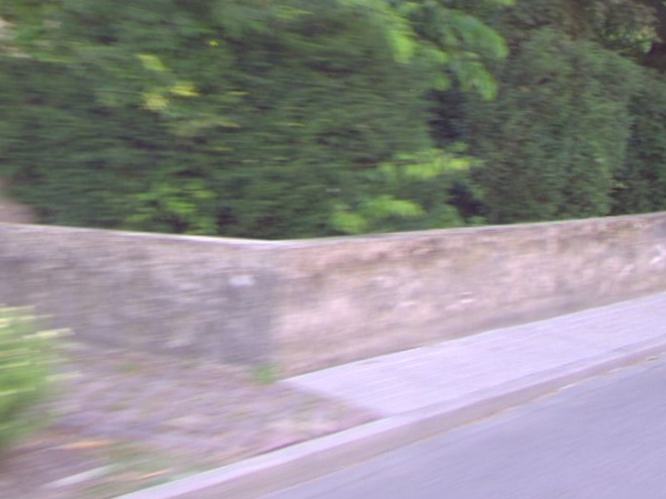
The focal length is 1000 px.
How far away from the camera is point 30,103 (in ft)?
24.7

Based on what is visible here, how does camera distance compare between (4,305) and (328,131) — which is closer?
(4,305)

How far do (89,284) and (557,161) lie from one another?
295 inches

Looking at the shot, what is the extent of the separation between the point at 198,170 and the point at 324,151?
997mm

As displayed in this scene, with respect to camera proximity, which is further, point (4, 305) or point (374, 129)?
point (374, 129)

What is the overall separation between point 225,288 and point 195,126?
147 centimetres

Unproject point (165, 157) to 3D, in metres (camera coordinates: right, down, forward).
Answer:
(-1.25, -0.66, 7.58)

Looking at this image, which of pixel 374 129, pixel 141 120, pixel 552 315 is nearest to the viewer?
pixel 141 120

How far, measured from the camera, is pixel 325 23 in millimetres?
8475

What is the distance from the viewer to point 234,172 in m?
7.70

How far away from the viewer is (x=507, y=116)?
1234cm

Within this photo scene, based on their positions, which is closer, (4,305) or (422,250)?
(4,305)

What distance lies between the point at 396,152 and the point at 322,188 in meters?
0.89

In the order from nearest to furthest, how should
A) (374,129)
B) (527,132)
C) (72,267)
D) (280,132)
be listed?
(72,267), (280,132), (374,129), (527,132)

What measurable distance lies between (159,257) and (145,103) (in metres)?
1.54

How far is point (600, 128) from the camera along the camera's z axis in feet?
43.6

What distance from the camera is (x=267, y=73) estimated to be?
25.7ft

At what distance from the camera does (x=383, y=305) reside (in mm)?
7160

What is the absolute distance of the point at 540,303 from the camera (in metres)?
9.08

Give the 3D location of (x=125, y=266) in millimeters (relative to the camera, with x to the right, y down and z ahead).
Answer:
(-1302, 119, 6330)

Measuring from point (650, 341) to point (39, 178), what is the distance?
15.8ft

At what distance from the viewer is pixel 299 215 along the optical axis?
8151 millimetres

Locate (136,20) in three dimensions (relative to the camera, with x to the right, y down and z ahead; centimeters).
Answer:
(-148, -170, 757)
